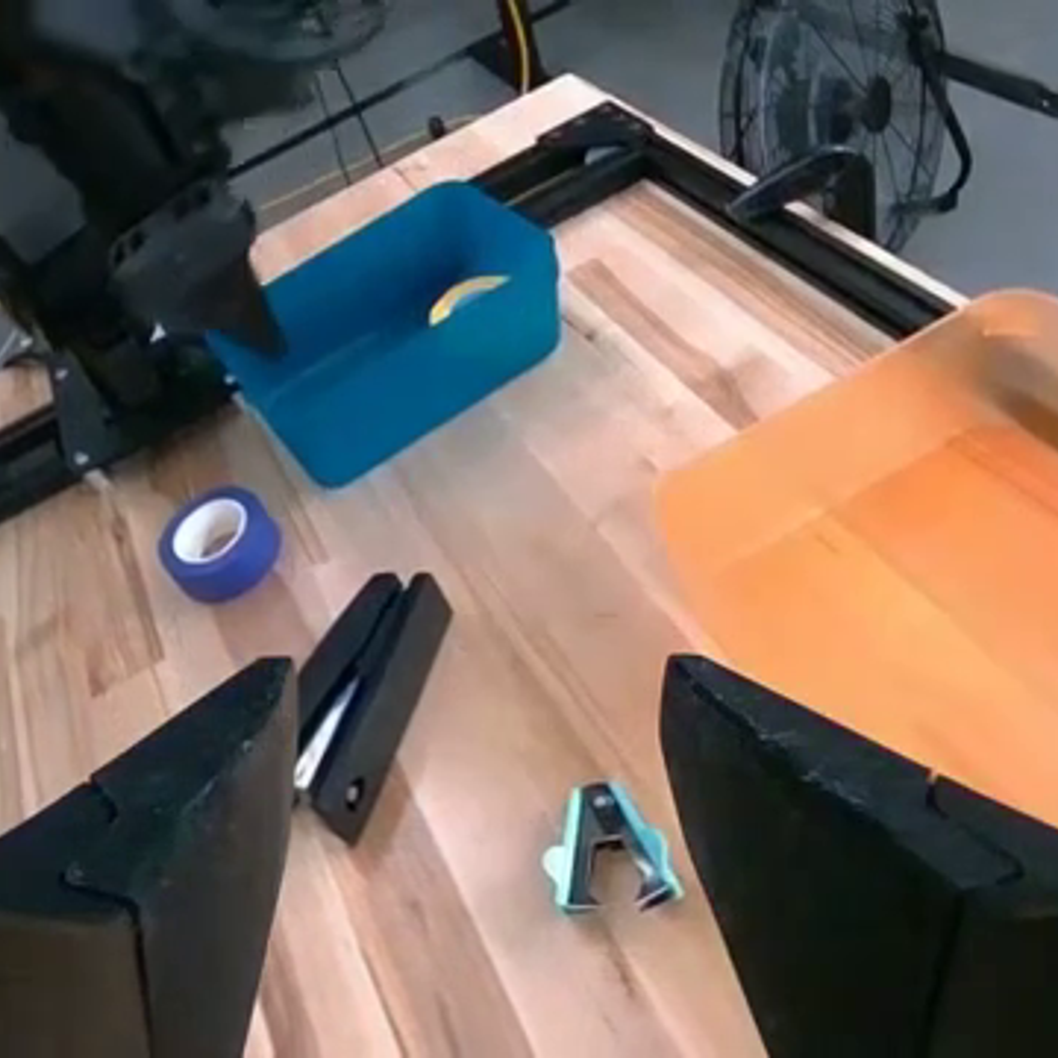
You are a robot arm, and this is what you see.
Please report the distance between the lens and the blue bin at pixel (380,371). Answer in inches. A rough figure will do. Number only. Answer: 20
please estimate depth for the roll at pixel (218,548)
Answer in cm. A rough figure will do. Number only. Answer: 52
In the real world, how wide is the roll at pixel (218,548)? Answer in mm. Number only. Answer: 61
